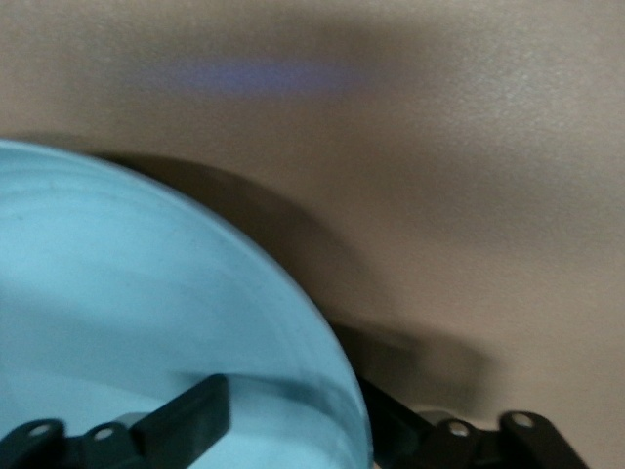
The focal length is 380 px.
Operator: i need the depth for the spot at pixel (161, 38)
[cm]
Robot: Approximately 10.1 cm
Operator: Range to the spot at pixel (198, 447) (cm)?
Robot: Approximately 12.5 cm
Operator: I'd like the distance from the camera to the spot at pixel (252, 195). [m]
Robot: Approximately 0.115 m
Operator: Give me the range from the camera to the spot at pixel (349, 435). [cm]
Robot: Approximately 12.9 cm
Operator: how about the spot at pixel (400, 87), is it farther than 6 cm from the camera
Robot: Yep
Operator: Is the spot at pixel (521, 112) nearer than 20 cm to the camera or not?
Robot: Yep
